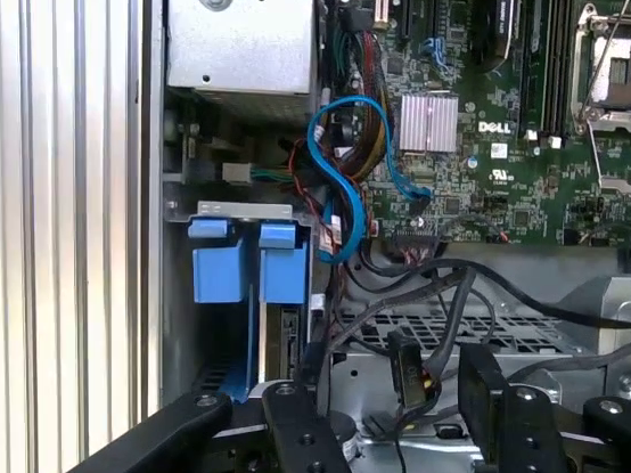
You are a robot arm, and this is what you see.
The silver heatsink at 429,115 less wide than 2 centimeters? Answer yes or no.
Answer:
no
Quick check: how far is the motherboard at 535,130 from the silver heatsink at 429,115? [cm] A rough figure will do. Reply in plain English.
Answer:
The estimated distance from the silver heatsink at 429,115 to the motherboard at 535,130 is 8 centimeters.
